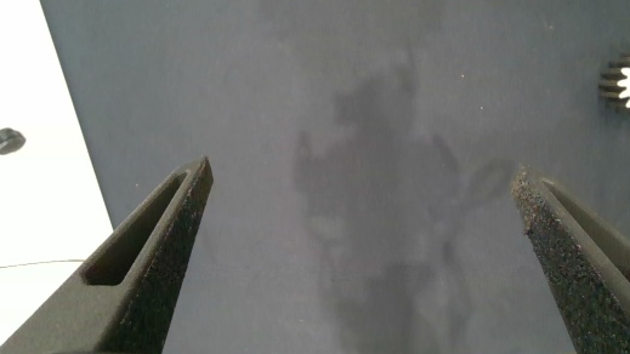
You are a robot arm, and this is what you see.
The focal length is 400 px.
[request] Distance of the spot at column 98, row 164 from the lens in inches? Number only.
[reply] 14.0
[request] How far are the spot at column 265, row 143 and the spot at column 346, row 221 from each other in inches? Number only.
[reply] 3.7
[request] How far does the camera sit from the spot at column 313, row 72 in inches? Number only.
[reply] 12.1
[request] Is the camera more than 9 inches away from the spot at column 316, row 98? (yes/no)
[reply] yes
